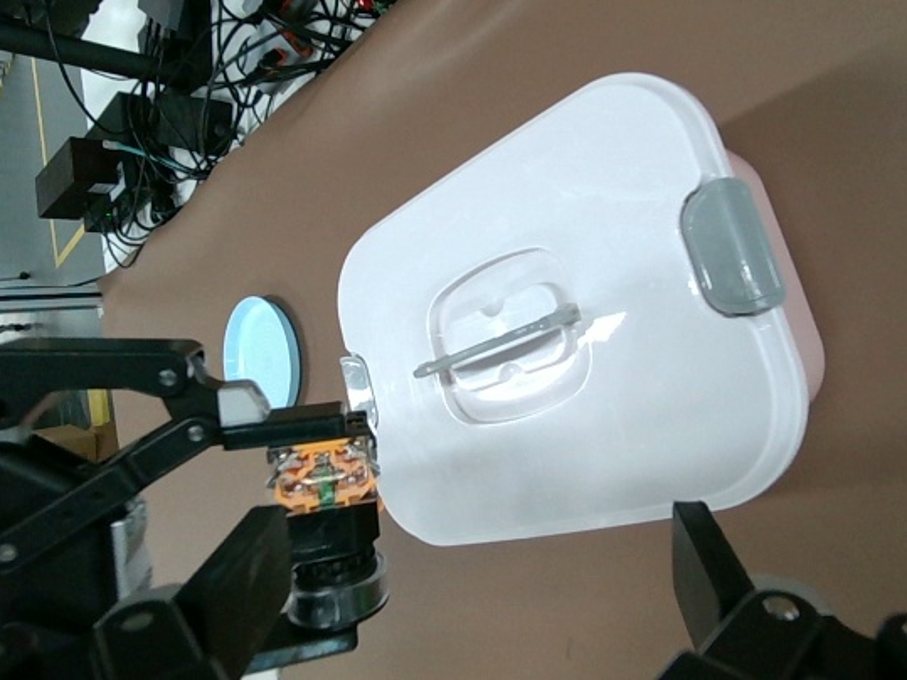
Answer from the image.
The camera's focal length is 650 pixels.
Operator: How far would my fingertips travel in a straight line to get to the lid near (566, 330) (centimetres)? No need to be exact. Digits only.
Robot: 22
